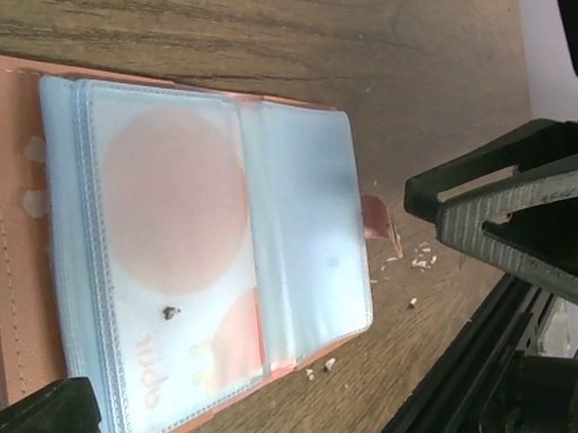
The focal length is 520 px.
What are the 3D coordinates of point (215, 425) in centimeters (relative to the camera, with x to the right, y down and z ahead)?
(-2.4, 6.8, 17.1)

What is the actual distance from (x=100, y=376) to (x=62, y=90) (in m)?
0.069

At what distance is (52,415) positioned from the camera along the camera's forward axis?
84 millimetres

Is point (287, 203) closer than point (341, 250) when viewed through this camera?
Yes

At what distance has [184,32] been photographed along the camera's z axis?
174 millimetres

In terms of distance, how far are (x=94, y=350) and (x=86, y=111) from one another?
58 mm

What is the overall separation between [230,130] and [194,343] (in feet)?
0.222

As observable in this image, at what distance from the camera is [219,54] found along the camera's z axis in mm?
186

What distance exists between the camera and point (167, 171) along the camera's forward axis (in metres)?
0.149

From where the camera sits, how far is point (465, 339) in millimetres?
368

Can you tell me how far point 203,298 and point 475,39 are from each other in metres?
0.377

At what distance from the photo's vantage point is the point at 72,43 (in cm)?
14.2

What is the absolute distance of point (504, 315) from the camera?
1.450 ft

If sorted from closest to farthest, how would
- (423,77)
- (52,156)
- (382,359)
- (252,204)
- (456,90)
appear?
(52,156), (252,204), (382,359), (423,77), (456,90)

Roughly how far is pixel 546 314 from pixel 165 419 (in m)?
0.548

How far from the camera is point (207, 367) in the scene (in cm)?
15.6

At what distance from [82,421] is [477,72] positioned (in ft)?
1.396

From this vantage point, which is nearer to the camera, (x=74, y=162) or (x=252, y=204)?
(x=74, y=162)

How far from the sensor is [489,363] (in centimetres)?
39.7

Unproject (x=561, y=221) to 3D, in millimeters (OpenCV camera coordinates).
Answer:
(110, 2, 201)

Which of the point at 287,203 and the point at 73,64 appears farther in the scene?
the point at 287,203

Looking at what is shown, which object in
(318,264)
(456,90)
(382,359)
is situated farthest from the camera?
(456,90)

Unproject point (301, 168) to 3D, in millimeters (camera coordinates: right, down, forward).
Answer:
(5, -18, 198)
